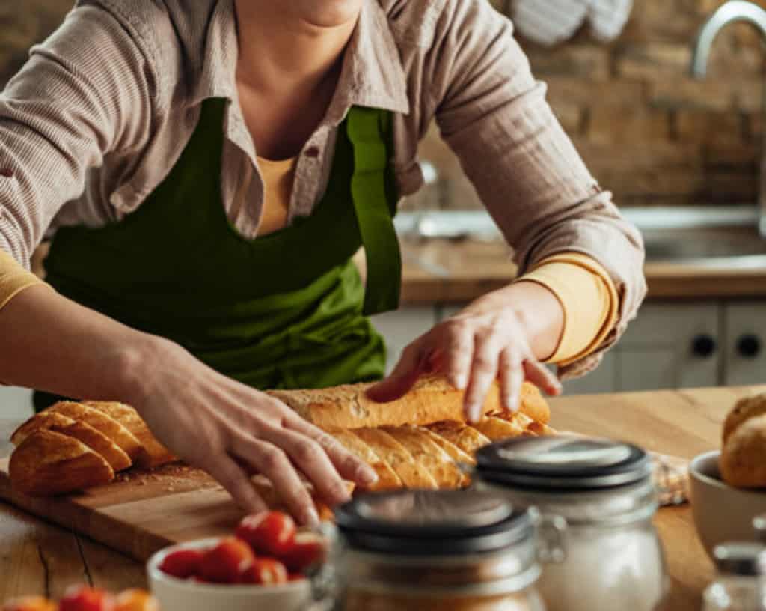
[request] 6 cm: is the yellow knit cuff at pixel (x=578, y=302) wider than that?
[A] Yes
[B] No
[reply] [A]
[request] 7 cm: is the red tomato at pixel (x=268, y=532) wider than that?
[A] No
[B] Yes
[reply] [A]
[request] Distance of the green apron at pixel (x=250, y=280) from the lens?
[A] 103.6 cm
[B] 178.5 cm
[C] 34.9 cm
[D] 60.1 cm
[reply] [B]
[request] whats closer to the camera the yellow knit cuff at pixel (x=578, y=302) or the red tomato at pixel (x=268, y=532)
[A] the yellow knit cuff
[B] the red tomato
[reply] [B]
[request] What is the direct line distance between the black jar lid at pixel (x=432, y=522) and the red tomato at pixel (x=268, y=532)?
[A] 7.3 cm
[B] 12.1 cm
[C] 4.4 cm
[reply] [B]
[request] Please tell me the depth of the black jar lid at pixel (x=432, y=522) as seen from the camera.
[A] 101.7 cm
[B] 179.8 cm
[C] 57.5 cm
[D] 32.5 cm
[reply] [A]
